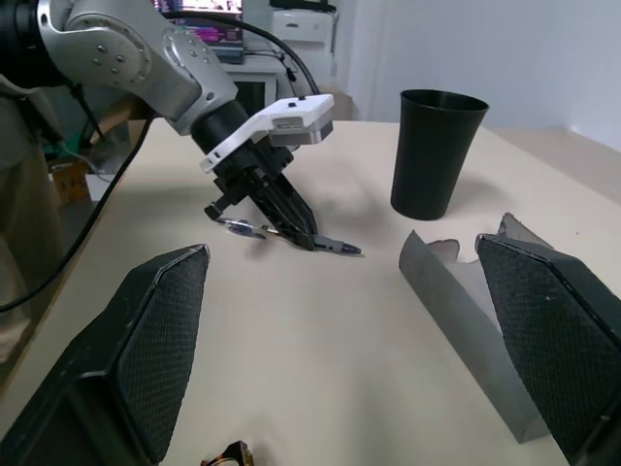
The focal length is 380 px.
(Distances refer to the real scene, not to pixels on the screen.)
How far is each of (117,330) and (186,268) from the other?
25 mm

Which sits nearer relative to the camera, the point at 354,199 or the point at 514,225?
the point at 514,225

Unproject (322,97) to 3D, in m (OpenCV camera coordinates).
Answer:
(0.012, -0.100, 0.285)

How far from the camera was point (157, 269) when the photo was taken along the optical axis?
0.246 ft

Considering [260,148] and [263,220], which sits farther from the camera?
[263,220]

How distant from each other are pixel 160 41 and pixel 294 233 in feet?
0.57

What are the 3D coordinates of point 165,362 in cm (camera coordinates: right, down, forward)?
(-2.6, 2.4, 7.1)

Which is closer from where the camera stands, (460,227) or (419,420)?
(419,420)

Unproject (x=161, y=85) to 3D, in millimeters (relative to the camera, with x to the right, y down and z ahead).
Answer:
(-105, -106, 276)

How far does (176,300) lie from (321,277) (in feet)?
0.75

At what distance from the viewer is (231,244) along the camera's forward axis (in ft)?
1.08

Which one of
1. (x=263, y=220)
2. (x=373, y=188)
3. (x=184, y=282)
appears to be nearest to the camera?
(x=184, y=282)

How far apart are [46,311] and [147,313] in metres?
0.24

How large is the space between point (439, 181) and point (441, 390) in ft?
0.69

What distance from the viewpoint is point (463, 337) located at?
24.2cm

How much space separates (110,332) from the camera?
2.39 inches

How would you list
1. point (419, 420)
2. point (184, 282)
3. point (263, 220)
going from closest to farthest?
point (184, 282), point (419, 420), point (263, 220)

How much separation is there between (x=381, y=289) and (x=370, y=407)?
10.3 cm

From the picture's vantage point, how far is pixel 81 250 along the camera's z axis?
312mm

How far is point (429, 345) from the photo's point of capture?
9.78 inches

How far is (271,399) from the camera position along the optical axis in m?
0.21

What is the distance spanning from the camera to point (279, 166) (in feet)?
1.01

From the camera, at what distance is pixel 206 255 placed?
98 mm
